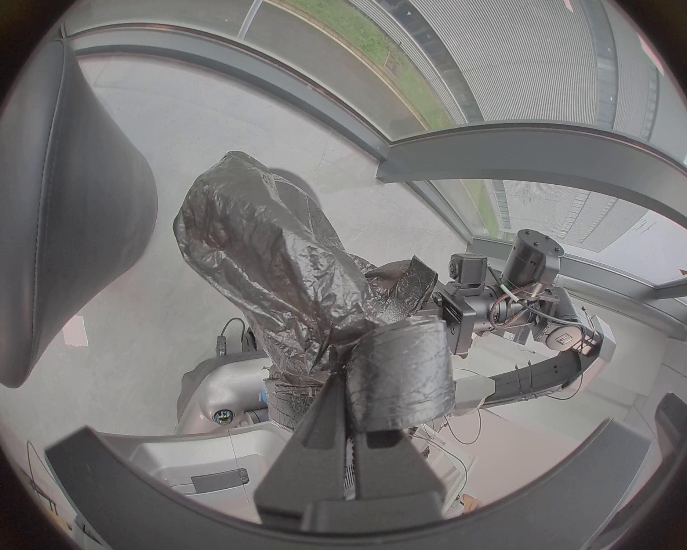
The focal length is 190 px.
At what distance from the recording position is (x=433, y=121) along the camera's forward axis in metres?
0.488

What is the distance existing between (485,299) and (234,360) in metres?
0.485

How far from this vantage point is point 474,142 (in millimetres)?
440

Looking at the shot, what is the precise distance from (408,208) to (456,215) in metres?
0.570

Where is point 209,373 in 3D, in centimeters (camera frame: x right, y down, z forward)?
(-29.7, 21.8, 33.5)

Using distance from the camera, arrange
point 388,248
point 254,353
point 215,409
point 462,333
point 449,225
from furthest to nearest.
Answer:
point 449,225 > point 388,248 > point 254,353 > point 215,409 > point 462,333

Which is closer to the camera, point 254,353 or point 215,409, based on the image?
point 215,409

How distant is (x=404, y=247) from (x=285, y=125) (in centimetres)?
78.7

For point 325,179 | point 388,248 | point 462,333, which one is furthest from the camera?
point 388,248

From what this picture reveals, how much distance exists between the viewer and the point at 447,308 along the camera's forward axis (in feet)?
0.601

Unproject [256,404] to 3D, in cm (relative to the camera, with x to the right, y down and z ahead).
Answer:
(-20.0, 29.4, 35.8)

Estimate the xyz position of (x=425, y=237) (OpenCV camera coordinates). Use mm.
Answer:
(504, -230, 1090)

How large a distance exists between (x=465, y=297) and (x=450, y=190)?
1.030m

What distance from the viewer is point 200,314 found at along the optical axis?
18.87 inches

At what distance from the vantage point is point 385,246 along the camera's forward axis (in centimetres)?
88.6

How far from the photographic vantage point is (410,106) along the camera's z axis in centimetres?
45.8

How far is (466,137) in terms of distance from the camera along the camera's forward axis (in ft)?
1.508

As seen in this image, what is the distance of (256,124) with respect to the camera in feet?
1.373

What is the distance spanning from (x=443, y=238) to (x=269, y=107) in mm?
1276

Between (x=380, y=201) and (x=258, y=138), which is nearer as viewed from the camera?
(x=258, y=138)

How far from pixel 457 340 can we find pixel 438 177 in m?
0.622

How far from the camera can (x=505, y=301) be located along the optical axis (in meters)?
0.183

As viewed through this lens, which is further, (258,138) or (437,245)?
(437,245)
